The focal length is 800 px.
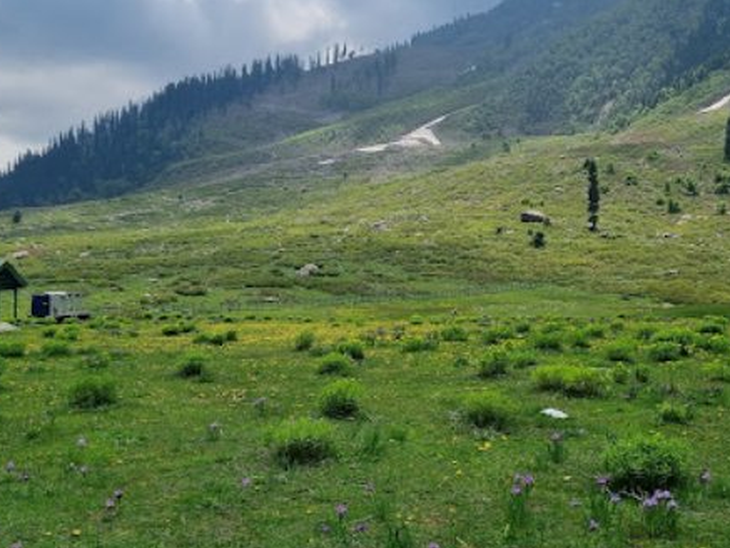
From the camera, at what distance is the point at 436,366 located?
31.2 metres

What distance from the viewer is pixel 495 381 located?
27.2 metres

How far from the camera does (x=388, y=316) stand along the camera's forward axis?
65916 millimetres

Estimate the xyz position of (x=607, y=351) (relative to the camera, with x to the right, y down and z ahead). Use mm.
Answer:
(9738, 3130, 32064)

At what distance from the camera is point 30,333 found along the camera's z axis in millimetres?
53261

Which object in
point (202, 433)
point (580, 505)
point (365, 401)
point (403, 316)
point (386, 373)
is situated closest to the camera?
point (580, 505)

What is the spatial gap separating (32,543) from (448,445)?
8.97 m

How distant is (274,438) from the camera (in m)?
17.5

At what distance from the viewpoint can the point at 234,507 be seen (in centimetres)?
1463

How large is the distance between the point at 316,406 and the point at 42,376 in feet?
45.4

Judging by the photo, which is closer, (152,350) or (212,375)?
(212,375)

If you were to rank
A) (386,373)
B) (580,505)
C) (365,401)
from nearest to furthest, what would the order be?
(580,505)
(365,401)
(386,373)

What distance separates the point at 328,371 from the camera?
100 ft

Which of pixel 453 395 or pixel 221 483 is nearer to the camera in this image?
pixel 221 483

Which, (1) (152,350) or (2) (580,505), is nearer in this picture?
(2) (580,505)

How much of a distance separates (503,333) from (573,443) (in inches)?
895

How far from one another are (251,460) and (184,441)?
9.88 ft

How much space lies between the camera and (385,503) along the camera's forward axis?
45.3ft

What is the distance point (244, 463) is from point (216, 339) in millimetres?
25483

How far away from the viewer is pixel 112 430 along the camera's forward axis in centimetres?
2133

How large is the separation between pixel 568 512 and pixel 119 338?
37606mm

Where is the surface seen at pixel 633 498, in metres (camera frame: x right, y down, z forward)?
(4.81, 4.02, 14.31)

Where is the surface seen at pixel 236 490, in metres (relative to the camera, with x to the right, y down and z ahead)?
(-2.43, 4.09, 15.45)
